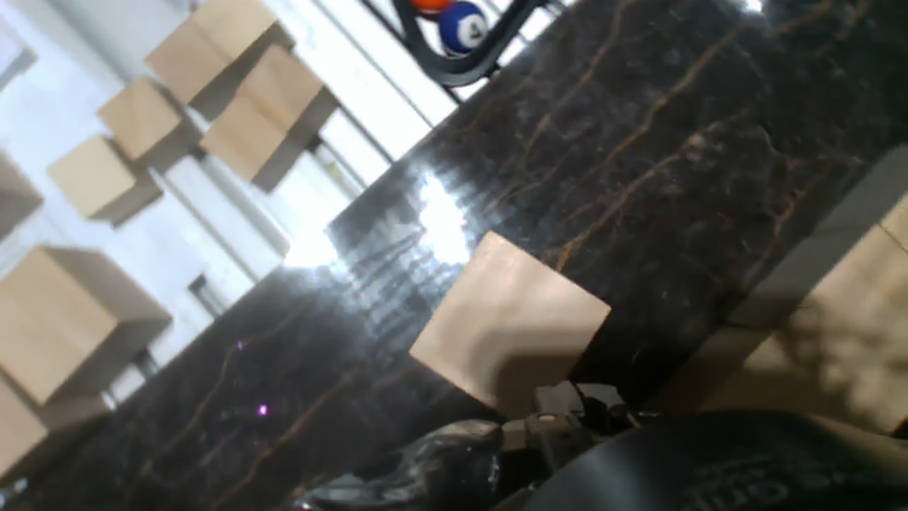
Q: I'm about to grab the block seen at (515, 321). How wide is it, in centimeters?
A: 5.7
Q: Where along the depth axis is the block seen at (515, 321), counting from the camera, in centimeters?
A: 25.5
